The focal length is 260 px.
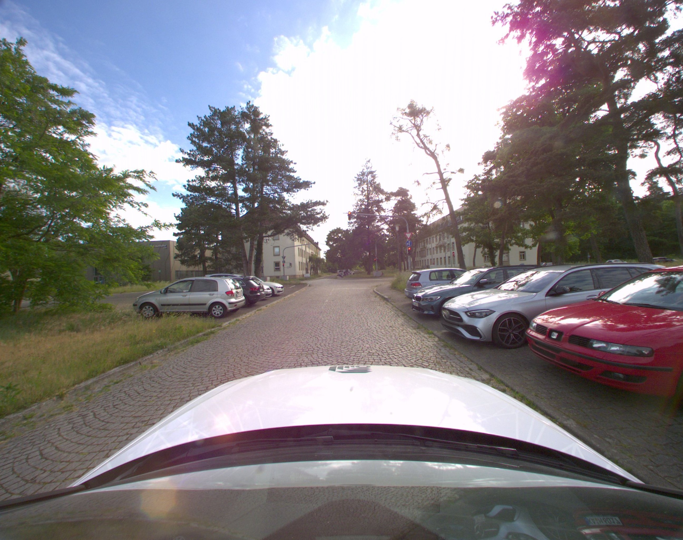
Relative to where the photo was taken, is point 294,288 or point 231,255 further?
point 231,255

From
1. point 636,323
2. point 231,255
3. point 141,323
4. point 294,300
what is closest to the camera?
point 636,323

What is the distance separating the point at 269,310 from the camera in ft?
37.0

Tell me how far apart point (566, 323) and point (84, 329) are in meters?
11.1

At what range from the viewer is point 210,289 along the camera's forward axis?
9.40 m

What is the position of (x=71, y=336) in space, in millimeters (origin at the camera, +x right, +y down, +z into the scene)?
(-7286, 1789, 6779)

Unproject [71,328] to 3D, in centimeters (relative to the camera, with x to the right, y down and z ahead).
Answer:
(-779, 168, 726)

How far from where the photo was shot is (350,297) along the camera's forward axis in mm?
14574

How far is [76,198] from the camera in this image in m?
7.50

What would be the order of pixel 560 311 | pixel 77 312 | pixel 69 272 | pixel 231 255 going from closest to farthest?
pixel 560 311
pixel 69 272
pixel 77 312
pixel 231 255

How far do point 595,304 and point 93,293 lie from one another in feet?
39.0

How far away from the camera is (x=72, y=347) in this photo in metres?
5.76

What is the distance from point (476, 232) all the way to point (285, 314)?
31795 millimetres

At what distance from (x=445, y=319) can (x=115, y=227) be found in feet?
42.9

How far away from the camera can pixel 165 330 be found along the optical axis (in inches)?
254

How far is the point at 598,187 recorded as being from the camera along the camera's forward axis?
10.2 meters

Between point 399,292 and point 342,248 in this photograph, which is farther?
point 342,248

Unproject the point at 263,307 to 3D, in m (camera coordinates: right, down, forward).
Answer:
(-3.95, 1.85, 12.18)

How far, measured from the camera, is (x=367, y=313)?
8.98 m

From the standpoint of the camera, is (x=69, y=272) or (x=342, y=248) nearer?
(x=69, y=272)

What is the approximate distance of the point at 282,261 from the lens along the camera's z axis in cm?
5827

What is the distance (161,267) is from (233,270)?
1623cm

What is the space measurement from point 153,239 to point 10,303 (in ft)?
14.0
